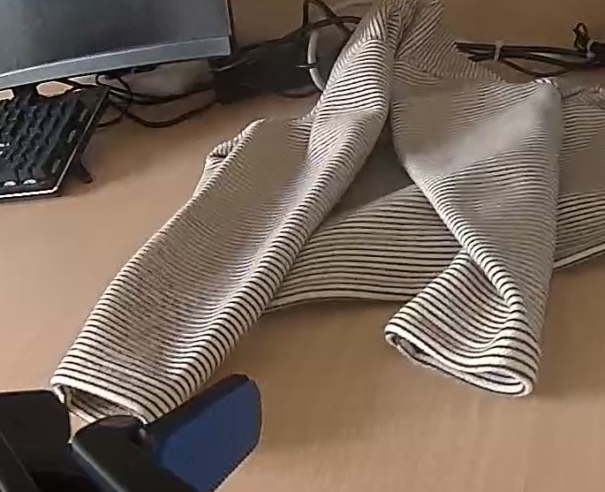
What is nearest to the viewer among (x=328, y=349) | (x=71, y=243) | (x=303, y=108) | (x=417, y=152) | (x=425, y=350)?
(x=425, y=350)

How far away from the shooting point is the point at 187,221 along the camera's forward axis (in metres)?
0.390

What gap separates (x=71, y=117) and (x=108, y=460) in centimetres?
56.1

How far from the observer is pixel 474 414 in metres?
0.257

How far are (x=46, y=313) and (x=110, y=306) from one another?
106mm

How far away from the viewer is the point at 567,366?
264mm

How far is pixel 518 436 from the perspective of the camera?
241 mm

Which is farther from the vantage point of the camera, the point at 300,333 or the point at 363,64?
the point at 363,64

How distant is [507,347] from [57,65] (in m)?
0.495

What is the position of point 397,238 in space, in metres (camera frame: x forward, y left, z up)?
(0.346, -0.050, 0.004)

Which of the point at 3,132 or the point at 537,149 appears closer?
the point at 537,149

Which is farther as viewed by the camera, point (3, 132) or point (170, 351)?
point (3, 132)

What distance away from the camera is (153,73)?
2.284ft

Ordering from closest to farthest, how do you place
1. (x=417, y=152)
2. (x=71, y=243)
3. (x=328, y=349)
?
(x=328, y=349) → (x=417, y=152) → (x=71, y=243)

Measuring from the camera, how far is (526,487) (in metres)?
0.220

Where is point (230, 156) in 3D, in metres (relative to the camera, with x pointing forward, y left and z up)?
(0.444, 0.050, 0.059)

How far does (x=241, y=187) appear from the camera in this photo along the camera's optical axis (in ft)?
1.383

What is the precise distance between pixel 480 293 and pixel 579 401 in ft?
0.225

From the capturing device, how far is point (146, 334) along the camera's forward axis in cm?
30.8

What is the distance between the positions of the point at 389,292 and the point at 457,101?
18.5 centimetres

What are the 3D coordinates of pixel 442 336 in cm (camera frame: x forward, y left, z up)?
(27.5, -5.9, -3.9)

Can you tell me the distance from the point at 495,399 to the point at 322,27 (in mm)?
406

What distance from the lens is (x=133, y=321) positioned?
12.40 inches
